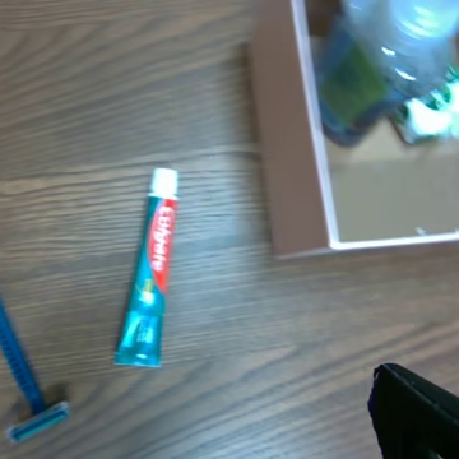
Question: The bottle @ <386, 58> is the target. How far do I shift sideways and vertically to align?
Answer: Jog 0.125 metres right and 0.057 metres up.

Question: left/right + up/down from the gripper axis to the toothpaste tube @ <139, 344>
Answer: It's 0.022 metres left and 0.134 metres down in the gripper's frame.

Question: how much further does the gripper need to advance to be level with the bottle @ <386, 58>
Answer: Around 0.186 metres to go.

